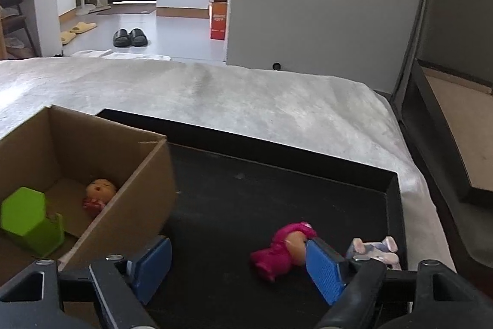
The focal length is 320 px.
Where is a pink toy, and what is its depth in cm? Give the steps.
Position in the image: (275, 261)
Edges: (259, 274), (312, 229)
Apparent size = √((312 - 259)² + (274 - 229)²) = 70 px
Real size ≈ 6.0 cm
Distance = focal length · real size / apparent size = 320 · 6.0 / 70 = 27.4 cm
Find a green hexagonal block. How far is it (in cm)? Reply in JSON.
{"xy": [25, 220], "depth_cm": 22.0}
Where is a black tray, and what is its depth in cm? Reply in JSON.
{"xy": [242, 187], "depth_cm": 35.5}
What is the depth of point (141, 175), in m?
0.223
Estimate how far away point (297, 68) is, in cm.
150.1
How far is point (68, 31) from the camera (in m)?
1.993
